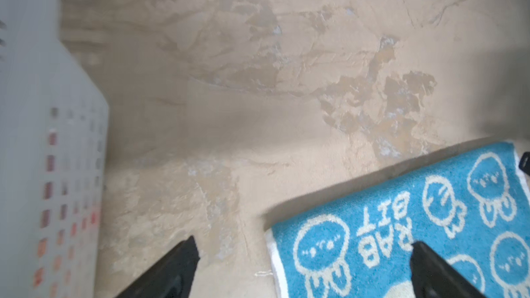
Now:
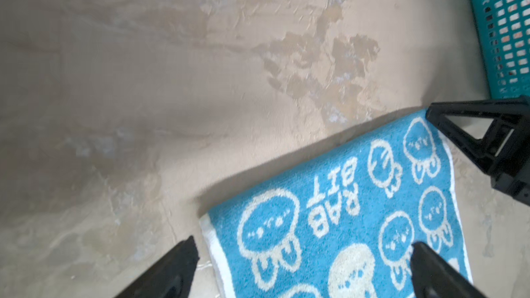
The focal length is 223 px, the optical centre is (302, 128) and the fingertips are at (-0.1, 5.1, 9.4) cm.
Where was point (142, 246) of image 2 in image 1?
[224, 248]
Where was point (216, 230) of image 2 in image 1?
[277, 243]
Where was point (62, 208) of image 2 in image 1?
[178, 211]
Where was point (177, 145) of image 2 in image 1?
[251, 171]
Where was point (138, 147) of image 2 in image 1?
[225, 171]
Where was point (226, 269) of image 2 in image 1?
[283, 279]
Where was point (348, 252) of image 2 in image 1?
[401, 288]
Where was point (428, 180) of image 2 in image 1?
[503, 224]
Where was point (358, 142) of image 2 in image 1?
[411, 177]
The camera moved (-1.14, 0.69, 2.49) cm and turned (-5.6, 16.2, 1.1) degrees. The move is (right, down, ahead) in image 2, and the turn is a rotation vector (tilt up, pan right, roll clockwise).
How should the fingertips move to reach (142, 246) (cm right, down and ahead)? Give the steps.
Match in image 1: (224, 248)
Lens distortion: small, but non-square pixels can throw off triangulation
Depth ≈ 13.1 cm
Right of the camera ≈ -9.4 cm
Down from the camera ≈ 6.5 cm
Offset = (right, down, depth) - fingertips = (-9.4, 6.5, 13.1) - (-0.1, 5.1, 9.4) = (-9.3, 1.4, 3.7) cm
Would the fingertips close on that exact spot? no
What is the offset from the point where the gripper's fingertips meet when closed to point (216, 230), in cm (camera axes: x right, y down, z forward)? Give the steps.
Match in image 1: (277, 243)
Lens distortion: small
With the camera's turn undone = (277, 243) rotated by (5.6, -16.2, -1.1) degrees = (214, 225)
Shift in y = 225 - 230 = -5 px, too small to triangulate
Depth ≈ 14.4 cm
Right of the camera ≈ -5.5 cm
Down from the camera ≈ 6.2 cm
Offset = (right, down, depth) - fingertips = (-5.5, 6.2, 14.4) - (-0.1, 5.1, 9.4) = (-5.4, 1.1, 5.0) cm
Would the fingertips close on that exact spot? no
